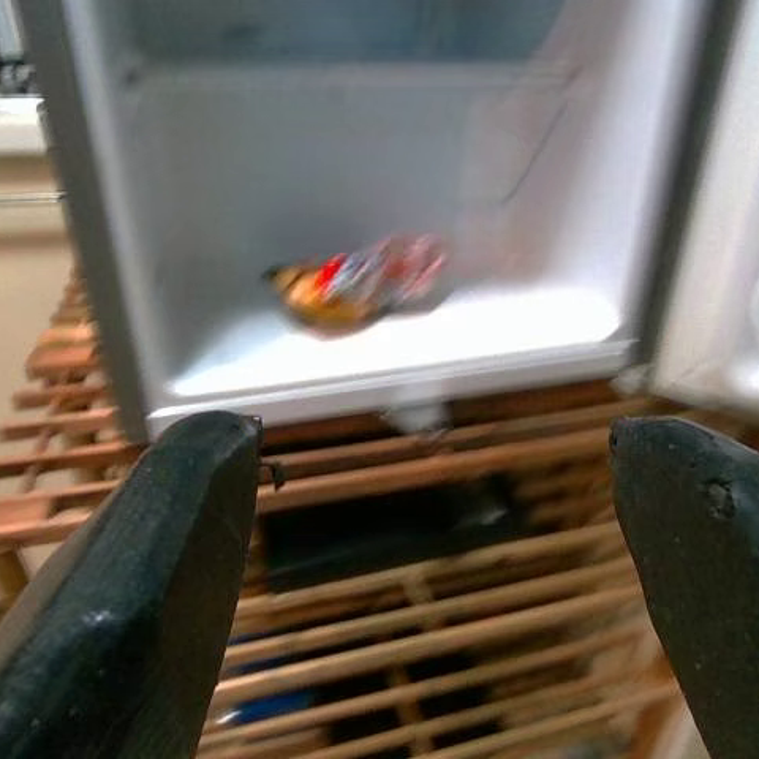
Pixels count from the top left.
how wide would u say the snack packet is
(Unit: cm) Return JSON. Answer: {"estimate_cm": 5.5}
Length of the snack packet (longest side)? (Unit: cm) Return JSON. Answer: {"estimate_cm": 13.4}
Tell me the distance between the camera and the snack packet. (Unit: cm) Return JSON. Answer: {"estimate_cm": 47.5}
